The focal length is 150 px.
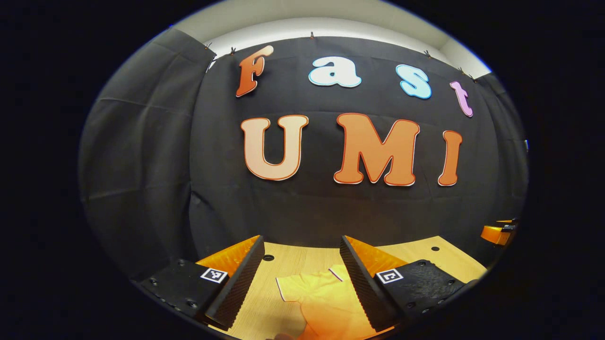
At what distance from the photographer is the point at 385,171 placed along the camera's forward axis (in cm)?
53.8

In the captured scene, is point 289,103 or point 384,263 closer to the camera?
point 384,263

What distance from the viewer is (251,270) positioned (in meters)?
0.095

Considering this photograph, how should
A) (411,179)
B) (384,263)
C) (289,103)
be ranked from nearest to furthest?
(384,263), (411,179), (289,103)

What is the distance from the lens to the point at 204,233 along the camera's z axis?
0.630 m

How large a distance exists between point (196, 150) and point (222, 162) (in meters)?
0.176

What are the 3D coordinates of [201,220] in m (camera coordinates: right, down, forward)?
(-0.541, 0.281, 0.634)

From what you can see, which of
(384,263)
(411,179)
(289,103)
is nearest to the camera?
(384,263)

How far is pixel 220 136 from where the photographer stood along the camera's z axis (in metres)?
0.661

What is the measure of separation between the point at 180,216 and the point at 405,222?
3.578ft

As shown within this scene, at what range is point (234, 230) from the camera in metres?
0.669

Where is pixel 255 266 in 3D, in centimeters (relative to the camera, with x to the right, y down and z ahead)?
(-4.3, 9.5, 10.7)

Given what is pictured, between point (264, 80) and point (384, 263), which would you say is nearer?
point (384, 263)

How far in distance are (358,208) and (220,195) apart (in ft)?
2.133

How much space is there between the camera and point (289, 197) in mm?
659

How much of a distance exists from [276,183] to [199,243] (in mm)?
609

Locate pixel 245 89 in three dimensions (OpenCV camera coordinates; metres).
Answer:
(-0.308, -0.507, 0.650)

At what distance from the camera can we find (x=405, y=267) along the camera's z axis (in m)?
0.062

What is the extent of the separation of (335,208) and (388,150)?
0.353 metres

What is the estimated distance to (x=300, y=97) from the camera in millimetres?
599

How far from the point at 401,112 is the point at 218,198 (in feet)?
3.147

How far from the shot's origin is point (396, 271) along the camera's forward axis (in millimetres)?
61

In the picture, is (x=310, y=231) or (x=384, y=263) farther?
(x=310, y=231)
